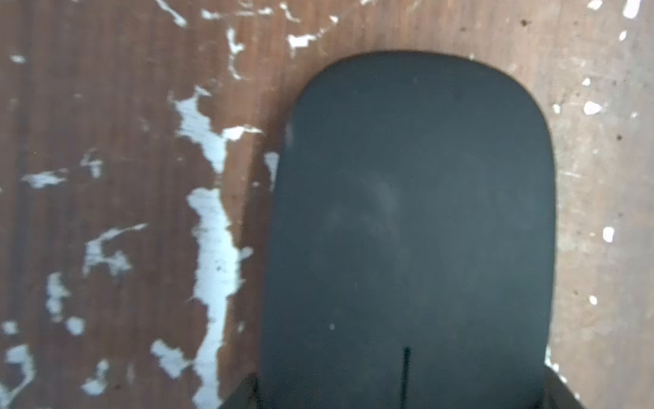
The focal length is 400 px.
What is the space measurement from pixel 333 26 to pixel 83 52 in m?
0.057

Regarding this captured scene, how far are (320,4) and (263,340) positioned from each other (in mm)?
68

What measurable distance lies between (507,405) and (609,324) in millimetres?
42

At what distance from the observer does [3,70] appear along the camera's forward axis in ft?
0.332

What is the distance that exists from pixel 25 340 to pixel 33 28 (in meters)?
0.070

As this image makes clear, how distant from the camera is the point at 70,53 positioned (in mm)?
98

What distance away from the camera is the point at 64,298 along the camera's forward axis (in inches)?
4.38

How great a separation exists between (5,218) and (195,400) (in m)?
0.061

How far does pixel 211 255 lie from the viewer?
0.105 m

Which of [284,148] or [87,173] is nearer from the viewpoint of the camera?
[284,148]

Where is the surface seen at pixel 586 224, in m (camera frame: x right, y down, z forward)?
(0.064, 0.005, 0.092)

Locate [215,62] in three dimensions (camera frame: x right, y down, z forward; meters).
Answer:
(-0.025, -0.031, 0.095)

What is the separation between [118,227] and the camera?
0.347ft

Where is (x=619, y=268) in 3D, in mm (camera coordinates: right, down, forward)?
(73, 15, 93)

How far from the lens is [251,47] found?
0.305 feet

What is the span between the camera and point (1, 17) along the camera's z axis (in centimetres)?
9.9

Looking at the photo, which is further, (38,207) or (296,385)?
(38,207)

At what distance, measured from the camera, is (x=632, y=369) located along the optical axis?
9.8cm

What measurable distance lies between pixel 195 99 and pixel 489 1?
0.071 meters

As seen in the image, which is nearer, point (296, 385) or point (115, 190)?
point (296, 385)

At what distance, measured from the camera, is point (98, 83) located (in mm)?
99
